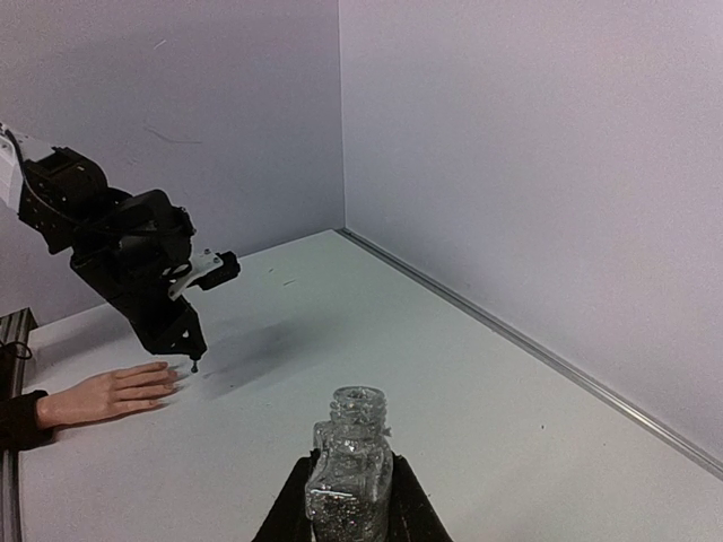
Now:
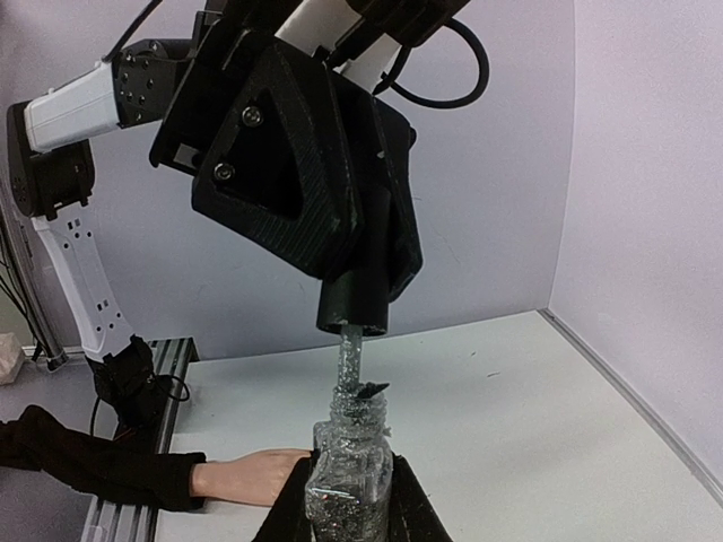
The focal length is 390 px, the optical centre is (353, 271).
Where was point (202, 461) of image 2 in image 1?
[43, 396]
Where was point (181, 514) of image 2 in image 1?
[36, 450]
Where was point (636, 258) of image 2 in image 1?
[404, 159]
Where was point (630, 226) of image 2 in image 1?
[395, 133]
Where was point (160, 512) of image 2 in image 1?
[20, 454]
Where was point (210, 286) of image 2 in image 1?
[35, 253]
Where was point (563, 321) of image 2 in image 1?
[359, 233]
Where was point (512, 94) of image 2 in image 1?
[277, 40]
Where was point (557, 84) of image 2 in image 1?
[322, 26]
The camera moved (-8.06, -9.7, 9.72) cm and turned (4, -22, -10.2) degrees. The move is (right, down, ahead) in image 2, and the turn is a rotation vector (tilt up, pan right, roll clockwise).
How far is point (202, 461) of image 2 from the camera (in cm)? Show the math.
Match in image 1: (43, 396)
Lens distortion: too large to triangulate
Depth by eye ≈ 42.8 cm
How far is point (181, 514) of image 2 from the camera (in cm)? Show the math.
Match in image 1: (36, 450)
Lens distortion: too large to triangulate
Depth by eye ≈ 38.0 cm
